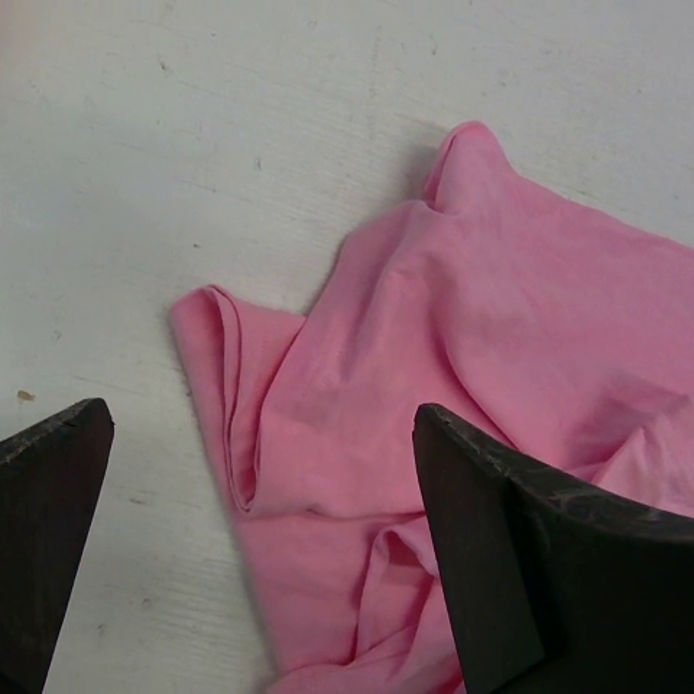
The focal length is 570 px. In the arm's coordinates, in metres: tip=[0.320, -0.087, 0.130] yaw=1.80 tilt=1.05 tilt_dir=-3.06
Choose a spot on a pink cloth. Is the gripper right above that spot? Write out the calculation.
Pink cloth: at (590, 340)
Going straight down, the gripper lands at: (207, 423)
Error right in the picture ≈ 0.205 m
Error up in the picture ≈ 0.047 m
Picture right, in the arm's axes = (cos(yaw), sin(yaw)) = (cos(1.80), sin(1.80)) = (-0.227, 0.974)
Picture up, in the arm's axes = (-sin(yaw), cos(yaw)) = (-0.974, -0.227)
Move = error right × picture right + error up × picture up = 0.205 × (-0.227, 0.974) + 0.047 × (-0.974, -0.227) = (-0.092, 0.189) m
Target = tip + move = (0.320, -0.087) + (-0.092, 0.189) = (0.228, 0.102) m
Length of the move = √((-0.092)² + 0.189²) = 0.210 m
Lined up (within 0.02 m)? 0.210 ≥ 0.02, so no
